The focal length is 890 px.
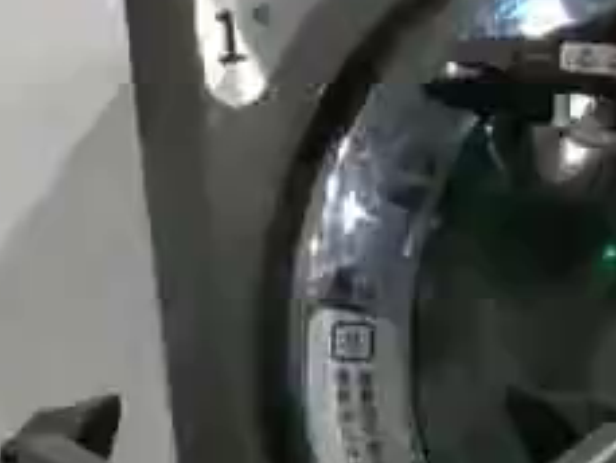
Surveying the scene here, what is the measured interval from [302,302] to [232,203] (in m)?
0.07

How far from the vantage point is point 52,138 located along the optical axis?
3.521 ft

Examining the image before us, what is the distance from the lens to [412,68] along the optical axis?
1.772ft

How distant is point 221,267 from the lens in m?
0.54

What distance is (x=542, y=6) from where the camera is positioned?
21.47 inches

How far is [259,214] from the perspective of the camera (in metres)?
0.54

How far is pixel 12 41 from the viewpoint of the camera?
1.09 metres

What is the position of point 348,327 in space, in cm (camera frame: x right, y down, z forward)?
(2.4, 5.7, 53.4)

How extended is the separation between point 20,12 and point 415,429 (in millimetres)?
802

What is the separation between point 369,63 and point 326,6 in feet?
0.14

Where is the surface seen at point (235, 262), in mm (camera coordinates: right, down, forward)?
(-44, 18, 535)

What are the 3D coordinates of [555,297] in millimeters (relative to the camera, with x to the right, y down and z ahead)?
(154, 41, 561)

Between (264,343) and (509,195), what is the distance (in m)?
0.18

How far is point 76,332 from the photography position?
3.420 ft

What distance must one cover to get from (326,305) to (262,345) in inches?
1.79

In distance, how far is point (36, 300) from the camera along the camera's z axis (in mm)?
1047

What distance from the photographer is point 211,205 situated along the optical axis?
53.6 centimetres

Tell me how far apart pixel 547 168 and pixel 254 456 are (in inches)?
9.81
